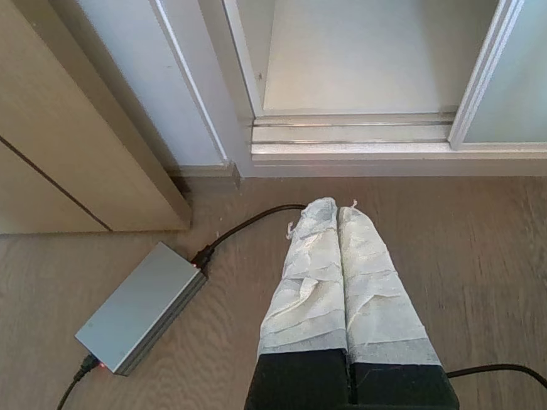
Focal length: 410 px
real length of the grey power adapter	0.204 m.
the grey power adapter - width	0.107 m.
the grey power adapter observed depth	0.663 m.
